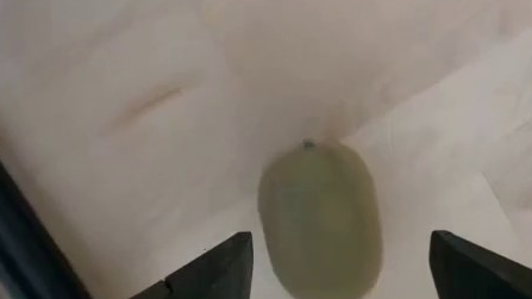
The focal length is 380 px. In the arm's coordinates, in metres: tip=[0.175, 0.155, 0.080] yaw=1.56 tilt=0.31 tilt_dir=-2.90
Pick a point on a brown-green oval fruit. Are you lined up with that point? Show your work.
Brown-green oval fruit: pixel (318, 206)
Where the gripper would land: (338, 218)
Offset right in the picture: about -0.008 m
Offset up in the picture: about 0.005 m
Picture right, in the arm's axes = (cos(yaw), sin(yaw)) = (cos(1.56), sin(1.56)) = (0.011, 1.000)
Picture up, in the arm's axes = (-sin(yaw), cos(yaw)) = (-1.000, 0.011)
Move = offset right * picture right + offset up * picture up = -0.008 * (0.011, 1.000) + 0.005 * (-1.000, 0.011) = (-0.005, -0.008) m
New position = tip + move = (0.175, 0.155) + (-0.005, -0.008) = (0.170, 0.147) m
Distance to move = sqrt((-0.005)^2 + (-0.008)^2) = 0.009 m
Lined up (within 0.02 m)? 0.009 < 0.02, so yes
